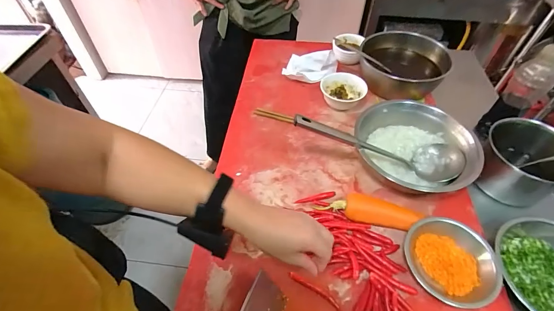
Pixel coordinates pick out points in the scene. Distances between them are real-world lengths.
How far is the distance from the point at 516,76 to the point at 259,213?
0.63 metres

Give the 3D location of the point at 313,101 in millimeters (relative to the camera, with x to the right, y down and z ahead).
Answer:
(93, -137, 733)

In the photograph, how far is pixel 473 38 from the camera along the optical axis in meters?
1.65

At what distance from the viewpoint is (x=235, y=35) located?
0.98 m

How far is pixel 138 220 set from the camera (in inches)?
48.13

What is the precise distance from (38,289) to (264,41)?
0.85m

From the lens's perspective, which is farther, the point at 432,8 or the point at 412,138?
the point at 432,8

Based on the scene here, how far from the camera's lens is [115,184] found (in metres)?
0.32

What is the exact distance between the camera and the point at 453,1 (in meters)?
1.41

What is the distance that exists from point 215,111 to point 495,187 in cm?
98.8

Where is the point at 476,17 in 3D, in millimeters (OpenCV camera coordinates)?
(986, -683, 1425)

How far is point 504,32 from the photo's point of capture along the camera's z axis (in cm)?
160.2

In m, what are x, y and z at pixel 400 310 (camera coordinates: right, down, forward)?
(0.185, 0.234, 0.434)

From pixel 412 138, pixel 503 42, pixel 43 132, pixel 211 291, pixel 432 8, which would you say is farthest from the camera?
pixel 503 42

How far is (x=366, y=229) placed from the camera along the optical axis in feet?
1.68

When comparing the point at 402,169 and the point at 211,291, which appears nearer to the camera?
the point at 211,291

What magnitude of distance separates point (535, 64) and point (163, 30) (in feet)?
5.67

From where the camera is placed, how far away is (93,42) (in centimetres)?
182.9

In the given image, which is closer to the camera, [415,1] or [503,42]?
[415,1]

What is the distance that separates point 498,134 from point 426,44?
11.90 inches

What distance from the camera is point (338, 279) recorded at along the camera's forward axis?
0.47 metres

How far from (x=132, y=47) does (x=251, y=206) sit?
6.161 feet

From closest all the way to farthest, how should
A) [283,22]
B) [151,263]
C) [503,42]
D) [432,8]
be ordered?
1. [283,22]
2. [151,263]
3. [432,8]
4. [503,42]
